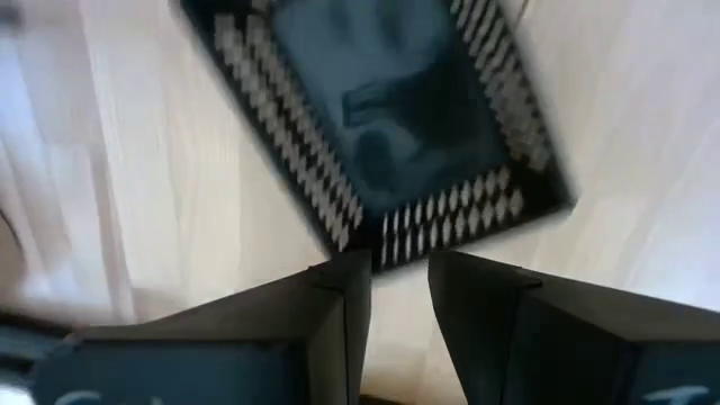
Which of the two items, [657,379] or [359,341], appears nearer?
[657,379]

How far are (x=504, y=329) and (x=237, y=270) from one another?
22.2 centimetres

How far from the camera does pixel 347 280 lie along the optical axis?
0.07 m

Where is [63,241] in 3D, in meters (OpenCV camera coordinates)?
(-0.226, 0.027, 0.272)

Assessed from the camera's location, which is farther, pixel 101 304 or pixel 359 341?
pixel 101 304

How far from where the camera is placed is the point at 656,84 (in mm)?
173

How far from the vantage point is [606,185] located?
0.19m

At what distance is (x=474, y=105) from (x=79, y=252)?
0.979 feet

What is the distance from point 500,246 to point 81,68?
0.899ft

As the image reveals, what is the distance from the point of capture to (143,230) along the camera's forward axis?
25.5cm

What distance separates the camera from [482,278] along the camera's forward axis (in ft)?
0.24

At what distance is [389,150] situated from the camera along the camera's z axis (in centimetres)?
20.5

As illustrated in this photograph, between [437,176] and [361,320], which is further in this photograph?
[437,176]

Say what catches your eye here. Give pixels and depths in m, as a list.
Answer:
- black basket (383,113): 0.198 m

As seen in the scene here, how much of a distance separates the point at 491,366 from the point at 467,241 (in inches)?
6.24

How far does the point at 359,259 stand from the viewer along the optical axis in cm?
9.3

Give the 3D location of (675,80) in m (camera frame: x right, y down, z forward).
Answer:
(0.148, -0.059, 0.171)

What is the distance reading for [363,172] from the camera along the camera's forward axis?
21.2cm
